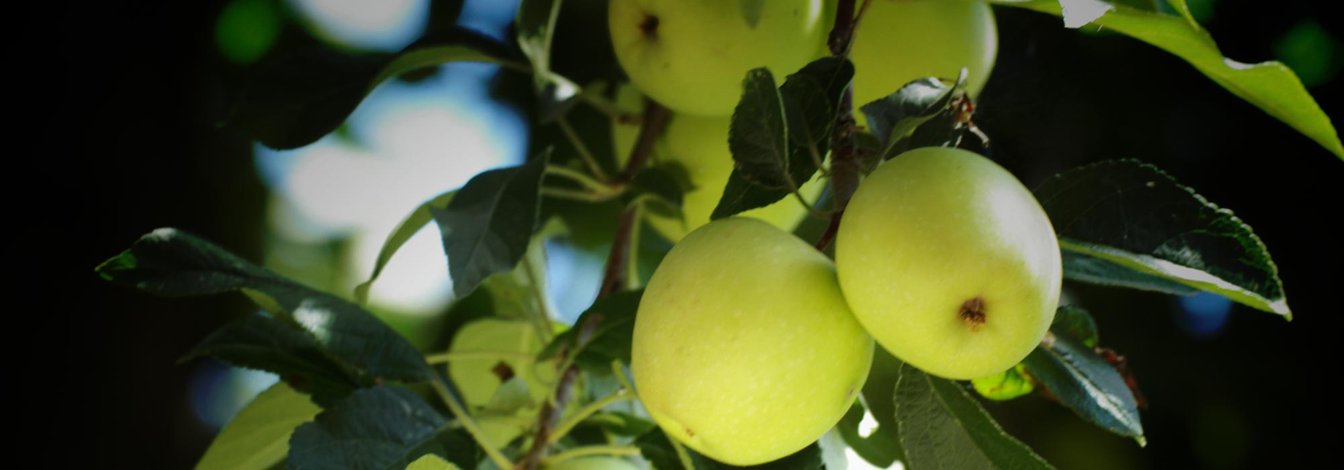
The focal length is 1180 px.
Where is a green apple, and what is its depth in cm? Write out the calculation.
Pixel: (949, 263)
Edges: (876, 169), (1021, 357)
Size in the image = √((1021 - 876)² + (357 - 169)²) = 237 px
True size ≈ 5.8 cm
Depth = focal length × true size / size in the image = 1180 × 5.8 / 237 = 28.9 cm
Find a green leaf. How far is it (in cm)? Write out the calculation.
Pixel: (274, 295)
Edges: (126, 250), (430, 376)
Size in the image = √((430 - 126)² + (376 - 250)²) = 329 px
True size ≈ 10.5 cm
Depth = focal length × true size / size in the image = 1180 × 10.5 / 329 = 37.7 cm
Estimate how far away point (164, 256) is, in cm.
36.6
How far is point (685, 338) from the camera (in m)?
0.301
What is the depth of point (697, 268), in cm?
30.7
